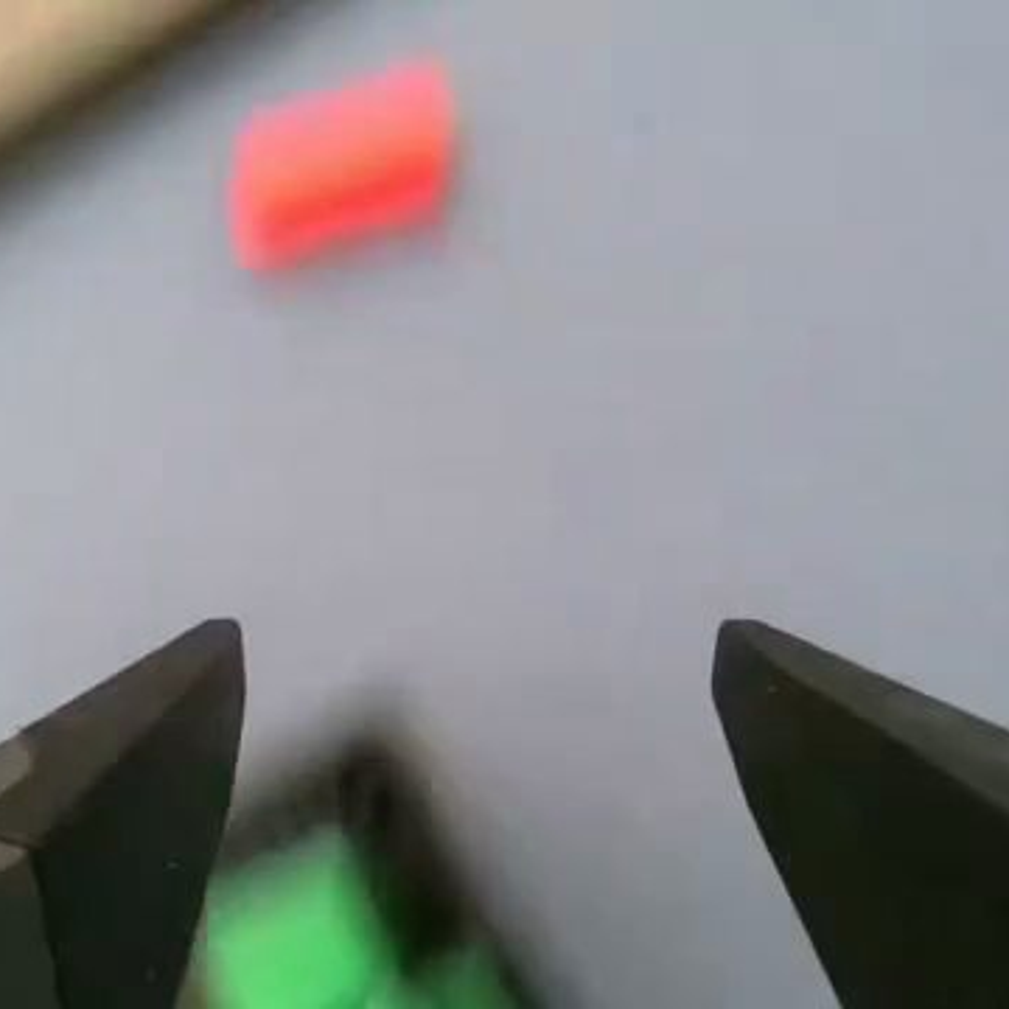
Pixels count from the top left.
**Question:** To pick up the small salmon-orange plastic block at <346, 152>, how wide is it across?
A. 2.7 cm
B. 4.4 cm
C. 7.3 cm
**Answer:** C

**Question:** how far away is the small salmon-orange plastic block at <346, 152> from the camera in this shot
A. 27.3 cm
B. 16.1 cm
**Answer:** A

